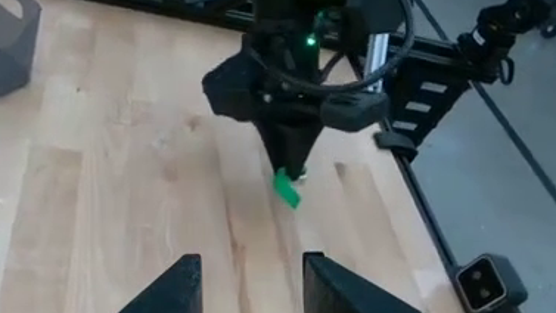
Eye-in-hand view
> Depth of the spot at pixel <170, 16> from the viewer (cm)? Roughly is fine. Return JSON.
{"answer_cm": 65}
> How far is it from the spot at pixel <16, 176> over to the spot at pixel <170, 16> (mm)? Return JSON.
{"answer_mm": 349}
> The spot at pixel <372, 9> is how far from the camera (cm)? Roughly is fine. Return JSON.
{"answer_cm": 34}
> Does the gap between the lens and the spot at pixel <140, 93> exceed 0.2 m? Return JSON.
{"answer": true}
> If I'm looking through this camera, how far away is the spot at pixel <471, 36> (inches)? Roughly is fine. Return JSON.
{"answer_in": 33}
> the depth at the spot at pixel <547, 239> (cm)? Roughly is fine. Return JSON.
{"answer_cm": 213}
